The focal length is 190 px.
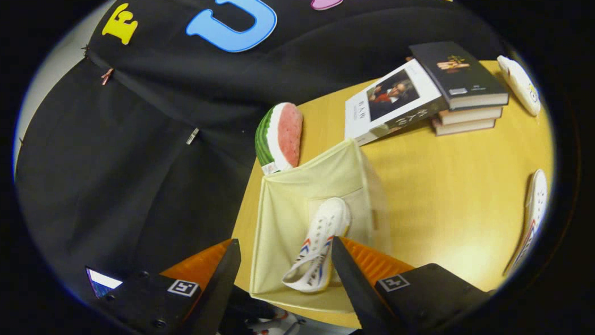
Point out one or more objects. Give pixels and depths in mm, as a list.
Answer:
- cream fabric storage box [293, 206]: 405 mm

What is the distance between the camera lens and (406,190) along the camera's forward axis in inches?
13.42

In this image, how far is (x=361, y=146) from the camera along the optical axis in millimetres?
475

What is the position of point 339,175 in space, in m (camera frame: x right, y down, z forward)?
(0.078, 0.017, 0.335)

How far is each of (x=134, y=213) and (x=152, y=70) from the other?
2.642 ft

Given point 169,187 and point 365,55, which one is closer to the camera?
point 365,55

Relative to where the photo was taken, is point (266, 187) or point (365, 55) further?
point (365, 55)

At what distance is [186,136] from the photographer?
2.899 feet

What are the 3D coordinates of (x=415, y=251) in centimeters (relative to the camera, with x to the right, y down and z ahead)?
(22.5, 18.1, 26.3)

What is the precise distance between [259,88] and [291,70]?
0.18 m

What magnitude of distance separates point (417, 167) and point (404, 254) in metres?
0.21

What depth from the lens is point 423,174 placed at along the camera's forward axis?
0.33 metres

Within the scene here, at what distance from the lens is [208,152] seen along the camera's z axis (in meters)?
0.98

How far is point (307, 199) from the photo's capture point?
1.436 ft

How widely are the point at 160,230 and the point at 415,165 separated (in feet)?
3.40

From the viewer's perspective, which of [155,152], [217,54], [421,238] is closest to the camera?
[421,238]

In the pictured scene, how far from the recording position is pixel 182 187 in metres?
0.82

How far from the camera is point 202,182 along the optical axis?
915 mm
